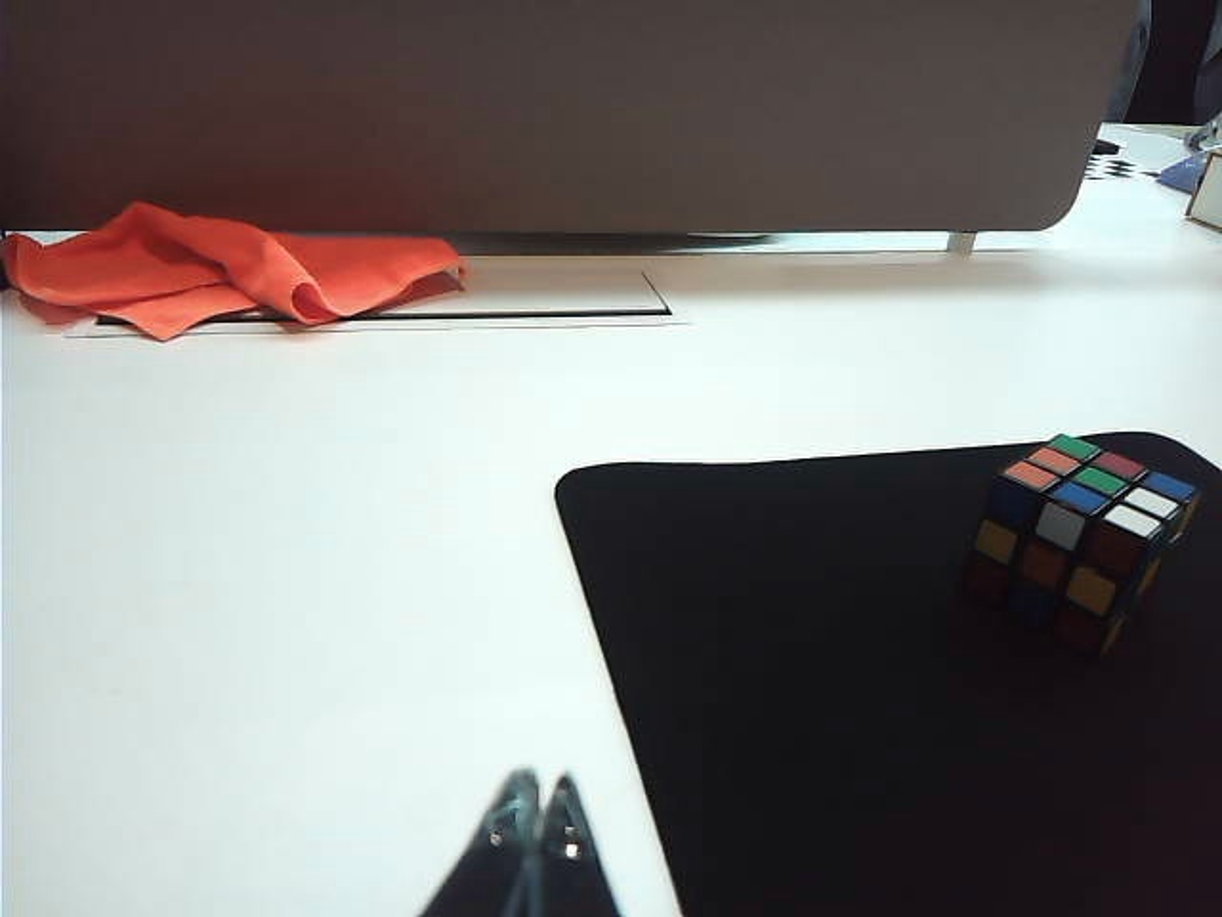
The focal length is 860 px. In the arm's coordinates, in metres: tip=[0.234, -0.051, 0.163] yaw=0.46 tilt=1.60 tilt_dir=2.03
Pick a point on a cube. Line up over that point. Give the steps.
Cube: pixel (1079, 526)
Going straight down, the gripper lands: below the image
Error right in the image ≈ 0.179 m
Error up in the image ≈ 0.210 m
Image right, in the arm's axes = (cos(yaw), sin(yaw)) = (cos(0.46), sin(0.46)) = (0.896, 0.444)
Image up, in the arm's axes = (-sin(yaw), cos(yaw)) = (-0.444, 0.896)
Move = error right · image right + error up · image up = 0.179 · (0.896, 0.444) + 0.210 · (-0.444, 0.896) = (0.067, 0.268) m
Goal = tip + move = (0.234, -0.051) + (0.067, 0.268) = (0.301, 0.217) m
Distance to move = √(0.067² + 0.268²) = 0.276 m
Lined up before moving (within 0.02 m)? 0.276 ≥ 0.02, so no
